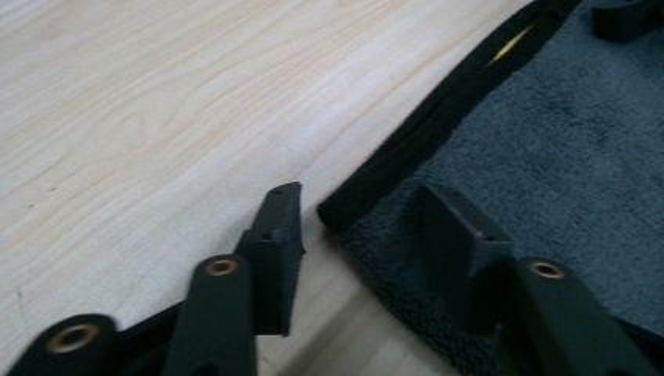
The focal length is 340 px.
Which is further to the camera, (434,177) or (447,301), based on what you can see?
(434,177)

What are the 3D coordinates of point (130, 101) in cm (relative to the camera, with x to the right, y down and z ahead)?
(-7.9, -3.4, 13.2)

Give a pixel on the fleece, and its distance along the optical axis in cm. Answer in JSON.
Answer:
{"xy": [566, 157], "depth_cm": 10.7}

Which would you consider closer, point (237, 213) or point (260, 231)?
point (260, 231)

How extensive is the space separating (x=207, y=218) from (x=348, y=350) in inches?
2.43

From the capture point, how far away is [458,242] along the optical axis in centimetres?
7.5

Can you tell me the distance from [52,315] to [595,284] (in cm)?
15.4

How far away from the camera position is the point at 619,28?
13.9 cm

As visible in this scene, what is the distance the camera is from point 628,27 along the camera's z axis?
13.9cm

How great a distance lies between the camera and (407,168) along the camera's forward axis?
99mm

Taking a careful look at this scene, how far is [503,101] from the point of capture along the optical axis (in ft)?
0.384

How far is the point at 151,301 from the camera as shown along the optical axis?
10.3cm

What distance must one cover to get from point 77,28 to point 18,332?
123mm

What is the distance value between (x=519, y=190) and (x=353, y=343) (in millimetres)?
67

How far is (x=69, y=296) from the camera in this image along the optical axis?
0.102 metres

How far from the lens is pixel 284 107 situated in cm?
13.5

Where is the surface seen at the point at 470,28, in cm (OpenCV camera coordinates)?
(6.5, -7.5, 15.9)

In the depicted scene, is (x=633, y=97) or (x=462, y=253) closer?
(x=462, y=253)
